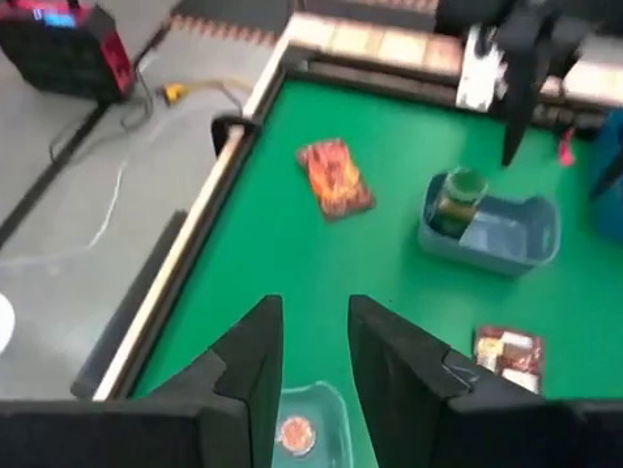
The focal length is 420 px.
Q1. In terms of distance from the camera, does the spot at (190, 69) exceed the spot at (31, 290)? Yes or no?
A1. yes

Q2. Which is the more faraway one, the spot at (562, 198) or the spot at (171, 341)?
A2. the spot at (562, 198)

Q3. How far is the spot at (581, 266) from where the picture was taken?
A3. 22.0 inches

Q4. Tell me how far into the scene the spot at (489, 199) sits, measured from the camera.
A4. 22.5 inches

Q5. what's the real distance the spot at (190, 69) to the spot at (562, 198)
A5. 72.8 inches

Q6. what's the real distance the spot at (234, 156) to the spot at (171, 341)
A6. 11.2 inches

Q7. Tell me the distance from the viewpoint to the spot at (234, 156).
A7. 24.7 inches

